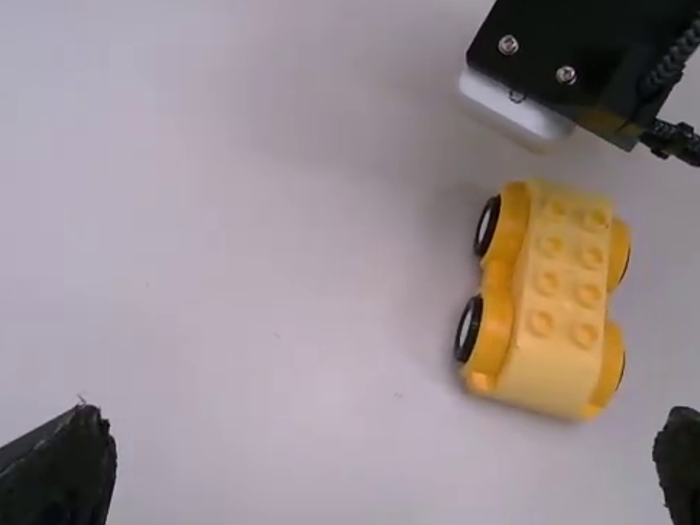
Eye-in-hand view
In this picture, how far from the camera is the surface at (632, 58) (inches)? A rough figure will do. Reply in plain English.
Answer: 6 inches or so.
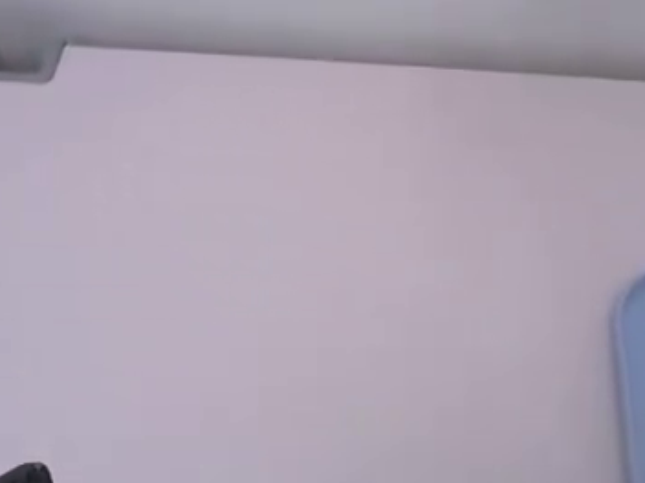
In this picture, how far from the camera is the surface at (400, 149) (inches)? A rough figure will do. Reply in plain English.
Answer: 16 inches or so.
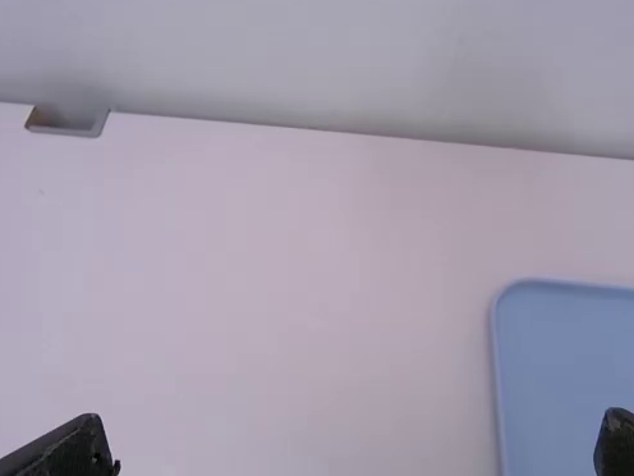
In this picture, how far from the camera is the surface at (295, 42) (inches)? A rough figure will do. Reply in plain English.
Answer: 16 inches or so.
